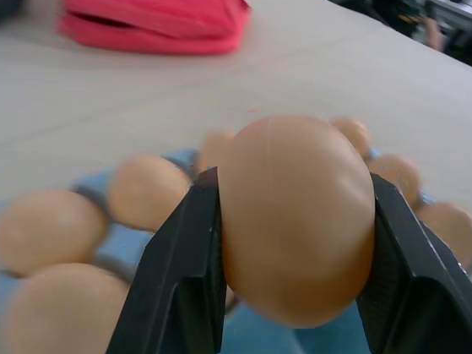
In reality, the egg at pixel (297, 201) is 0.032 m wide.
